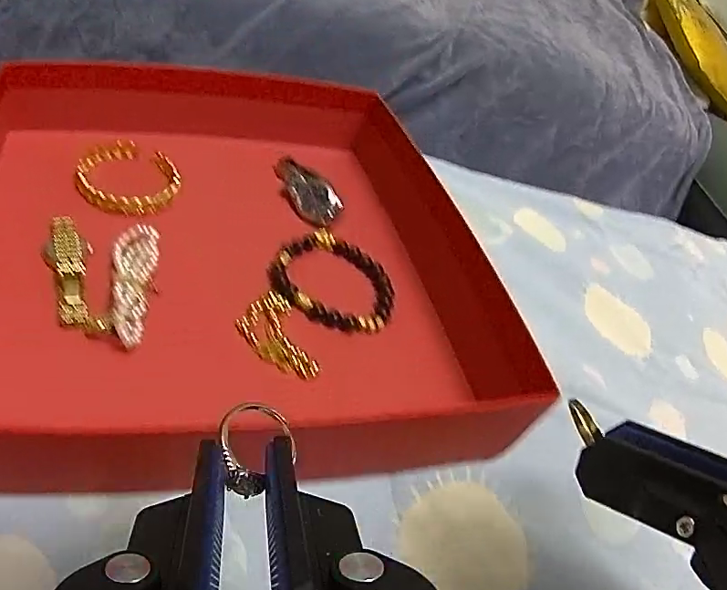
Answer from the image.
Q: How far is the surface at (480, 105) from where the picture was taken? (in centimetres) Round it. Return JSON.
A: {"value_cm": 86}
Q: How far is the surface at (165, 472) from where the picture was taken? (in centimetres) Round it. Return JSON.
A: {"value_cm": 17}
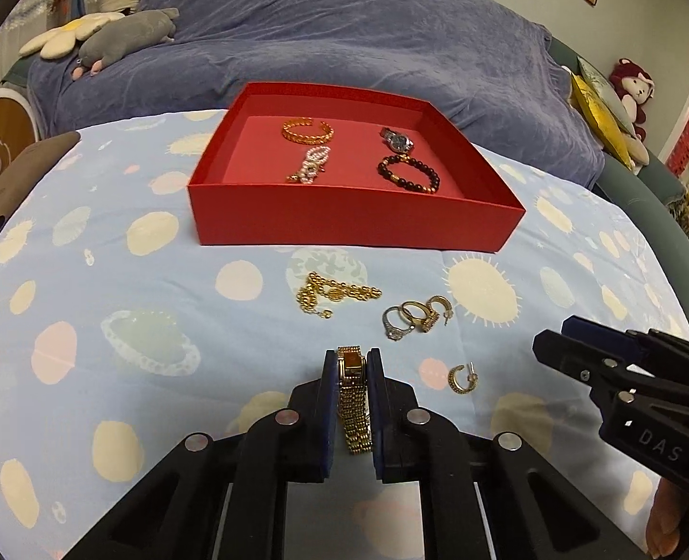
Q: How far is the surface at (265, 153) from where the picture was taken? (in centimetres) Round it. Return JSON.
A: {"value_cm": 27}
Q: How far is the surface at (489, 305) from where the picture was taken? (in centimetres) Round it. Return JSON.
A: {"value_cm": 20}
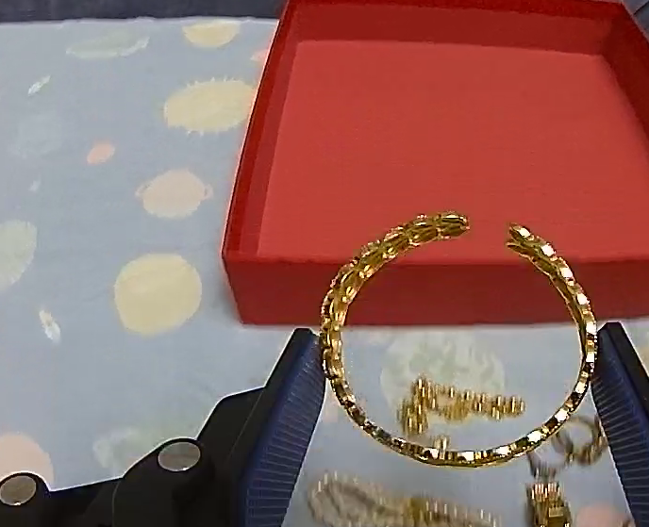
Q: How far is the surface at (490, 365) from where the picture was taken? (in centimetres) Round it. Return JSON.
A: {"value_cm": 24}
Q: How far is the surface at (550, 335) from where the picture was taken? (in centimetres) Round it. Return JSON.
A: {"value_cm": 25}
